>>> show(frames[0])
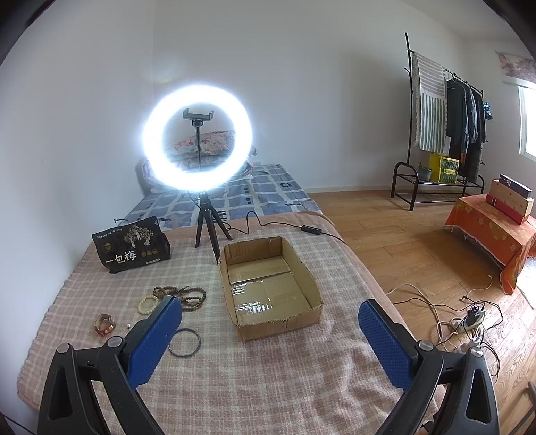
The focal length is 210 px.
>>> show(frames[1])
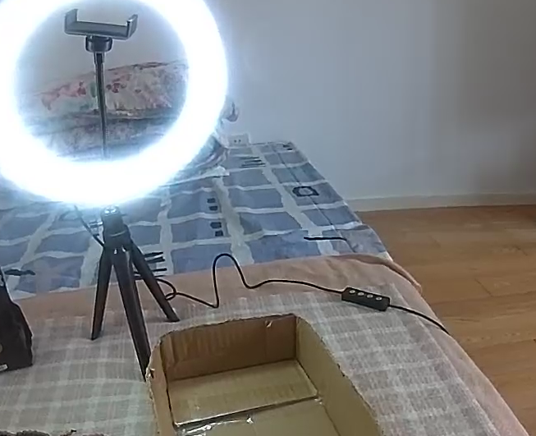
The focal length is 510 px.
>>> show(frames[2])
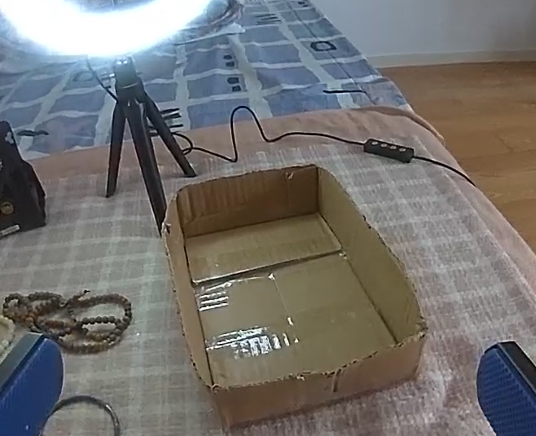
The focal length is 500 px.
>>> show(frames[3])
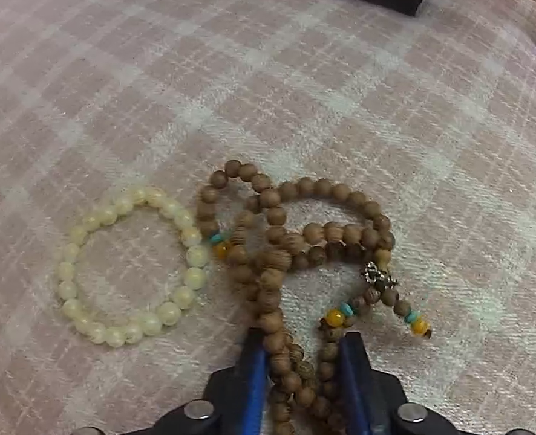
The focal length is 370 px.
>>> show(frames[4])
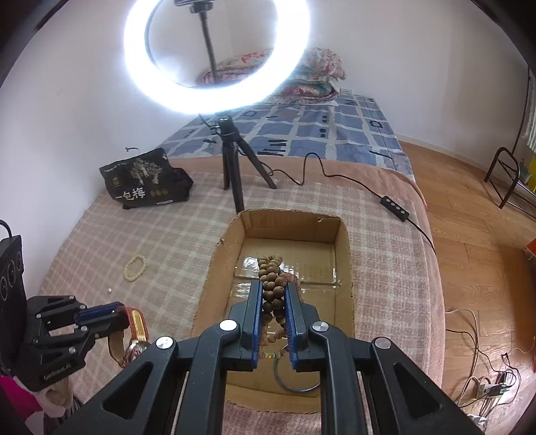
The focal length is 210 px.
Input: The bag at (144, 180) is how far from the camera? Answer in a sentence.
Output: In this image, the depth of the bag at (144, 180) is roughly 41.6 cm.
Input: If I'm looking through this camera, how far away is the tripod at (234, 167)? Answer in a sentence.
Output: From the viewpoint of this photo, the tripod at (234, 167) is 34.4 cm away.
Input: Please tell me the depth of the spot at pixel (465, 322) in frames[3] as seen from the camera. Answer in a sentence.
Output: Relative to the camera, the spot at pixel (465, 322) in frames[3] sits at a depth of 11.5 cm.
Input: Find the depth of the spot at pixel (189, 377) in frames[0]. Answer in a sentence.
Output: The depth at the spot at pixel (189, 377) in frames[0] is 28.0 cm.
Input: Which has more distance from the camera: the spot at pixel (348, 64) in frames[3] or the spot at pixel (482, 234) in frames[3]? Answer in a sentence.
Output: Measured from the camera, the farther of the spot at pixel (482, 234) in frames[3] and the spot at pixel (348, 64) in frames[3] is the spot at pixel (348, 64) in frames[3].
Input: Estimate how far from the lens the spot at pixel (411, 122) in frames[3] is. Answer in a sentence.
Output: The spot at pixel (411, 122) in frames[3] lies at roughly 14.9 cm from the camera.
